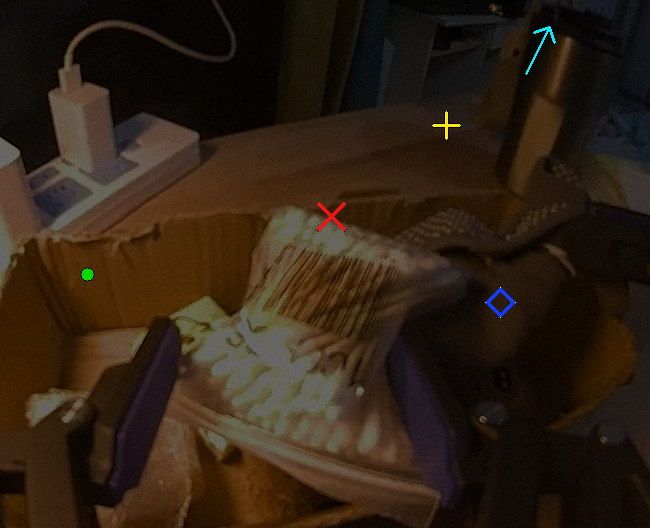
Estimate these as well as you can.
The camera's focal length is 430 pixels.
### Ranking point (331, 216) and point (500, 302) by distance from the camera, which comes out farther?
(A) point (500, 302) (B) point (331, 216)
B

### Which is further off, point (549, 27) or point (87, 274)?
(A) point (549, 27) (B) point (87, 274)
A

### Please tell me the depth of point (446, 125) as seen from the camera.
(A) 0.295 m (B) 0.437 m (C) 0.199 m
B

